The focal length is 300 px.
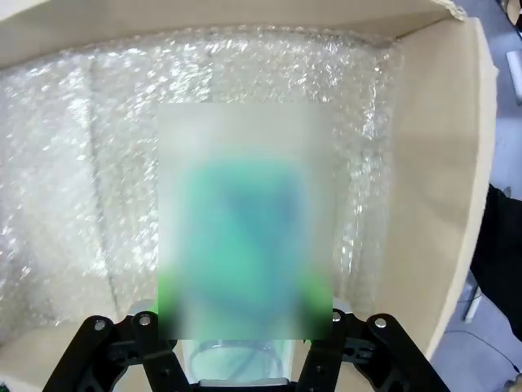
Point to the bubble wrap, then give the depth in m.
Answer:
(74, 163), 0.192 m

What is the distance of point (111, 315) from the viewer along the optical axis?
0.769 ft

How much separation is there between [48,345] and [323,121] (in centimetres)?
30.4

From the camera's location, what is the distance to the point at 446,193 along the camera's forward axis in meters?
0.149

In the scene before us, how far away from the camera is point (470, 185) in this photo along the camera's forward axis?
5.19 inches

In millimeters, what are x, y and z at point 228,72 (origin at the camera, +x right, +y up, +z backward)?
(-22, 85, -181)

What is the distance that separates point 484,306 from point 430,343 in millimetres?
2002

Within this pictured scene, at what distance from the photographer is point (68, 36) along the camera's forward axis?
140 mm

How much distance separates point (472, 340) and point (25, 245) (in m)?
2.446

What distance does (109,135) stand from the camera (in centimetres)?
18.8

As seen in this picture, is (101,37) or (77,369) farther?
(101,37)

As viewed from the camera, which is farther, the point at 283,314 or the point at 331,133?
the point at 331,133

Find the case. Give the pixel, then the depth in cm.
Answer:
[246, 246], 11.0 cm

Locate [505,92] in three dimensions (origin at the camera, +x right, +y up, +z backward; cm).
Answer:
(129.6, 58.0, -109.8)

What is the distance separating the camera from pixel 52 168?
0.191 metres

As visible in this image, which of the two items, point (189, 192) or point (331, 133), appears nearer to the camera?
point (189, 192)

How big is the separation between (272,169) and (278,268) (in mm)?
37

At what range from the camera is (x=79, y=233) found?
20.9 cm

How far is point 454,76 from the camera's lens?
5.06 inches
